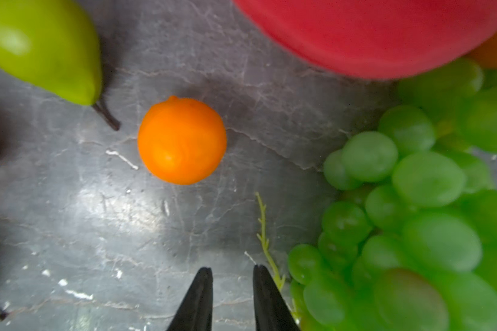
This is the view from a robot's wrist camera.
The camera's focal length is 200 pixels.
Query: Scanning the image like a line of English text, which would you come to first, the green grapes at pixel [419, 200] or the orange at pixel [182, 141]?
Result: the orange
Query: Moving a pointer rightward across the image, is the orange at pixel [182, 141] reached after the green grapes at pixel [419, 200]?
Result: no
